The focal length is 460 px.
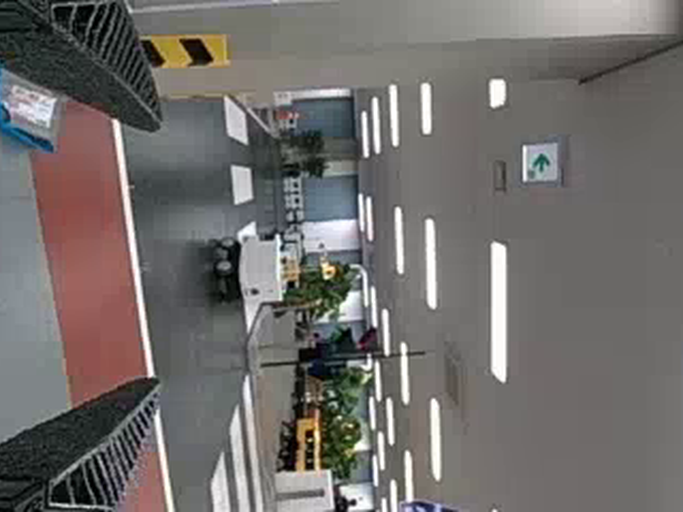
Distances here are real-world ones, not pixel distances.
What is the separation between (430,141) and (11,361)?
219.89 inches

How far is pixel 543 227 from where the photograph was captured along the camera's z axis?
3.313 metres

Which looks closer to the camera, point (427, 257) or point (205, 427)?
point (205, 427)

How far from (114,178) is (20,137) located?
0.935 meters

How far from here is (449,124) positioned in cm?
538.3

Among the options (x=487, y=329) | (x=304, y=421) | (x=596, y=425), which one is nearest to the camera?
(x=596, y=425)

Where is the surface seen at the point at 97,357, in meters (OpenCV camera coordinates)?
(-1.191, 0.495, 2.262)

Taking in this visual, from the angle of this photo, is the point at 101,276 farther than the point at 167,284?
No

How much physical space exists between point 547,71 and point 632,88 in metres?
0.420

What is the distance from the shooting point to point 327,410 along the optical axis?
1186.8cm

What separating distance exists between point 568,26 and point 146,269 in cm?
267.8

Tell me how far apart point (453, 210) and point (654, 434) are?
11.517 ft

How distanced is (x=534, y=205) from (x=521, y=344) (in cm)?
119.9

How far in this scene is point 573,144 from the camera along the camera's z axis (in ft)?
9.372

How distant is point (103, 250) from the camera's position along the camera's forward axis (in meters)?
2.410

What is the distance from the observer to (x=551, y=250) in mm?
3221

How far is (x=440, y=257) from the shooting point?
623.9cm

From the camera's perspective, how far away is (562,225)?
3.045 metres

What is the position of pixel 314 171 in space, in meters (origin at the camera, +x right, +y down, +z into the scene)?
(-0.778, -2.489, 13.661)

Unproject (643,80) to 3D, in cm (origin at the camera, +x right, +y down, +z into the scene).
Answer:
(146.4, -85.4, 219.3)

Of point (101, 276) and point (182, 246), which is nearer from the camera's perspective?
point (101, 276)

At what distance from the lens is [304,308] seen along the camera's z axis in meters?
9.018

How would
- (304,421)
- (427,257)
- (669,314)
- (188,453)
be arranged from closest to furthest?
(669,314)
(188,453)
(427,257)
(304,421)
